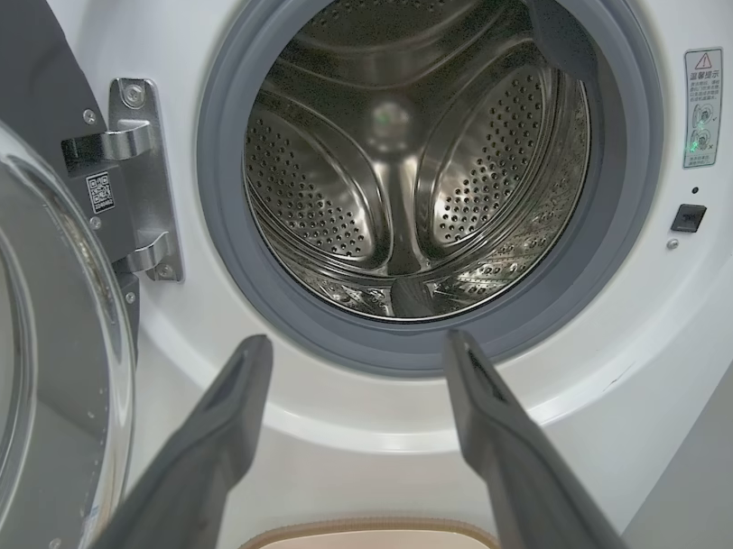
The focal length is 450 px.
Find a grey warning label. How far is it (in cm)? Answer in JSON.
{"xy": [701, 59], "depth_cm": 27.1}
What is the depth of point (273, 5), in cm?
24.2
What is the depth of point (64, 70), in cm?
20.1
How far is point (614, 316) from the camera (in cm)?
36.8
